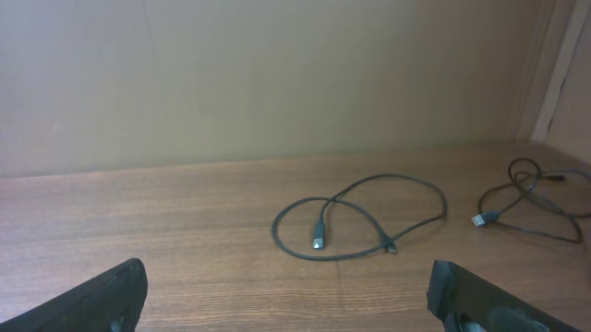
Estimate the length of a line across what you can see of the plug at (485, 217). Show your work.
True size ≈ 3.6 cm
Edge pixels: (474, 222), (498, 213)
Apparent size = √((498 − 474)² + (222 − 213)²) = 26 px
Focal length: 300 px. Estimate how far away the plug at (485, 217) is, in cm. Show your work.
Distance from the camera = focal length × true size / apparent size = 300 × 3.6 / 26 = 41.5 cm
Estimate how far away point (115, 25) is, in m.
0.526
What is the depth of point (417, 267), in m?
0.336
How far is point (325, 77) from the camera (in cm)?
57.9
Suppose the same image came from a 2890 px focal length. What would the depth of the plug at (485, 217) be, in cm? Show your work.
Distance from the camera = focal length × true size / apparent size = 2890 × 3.6 / 26 = 400.2 cm
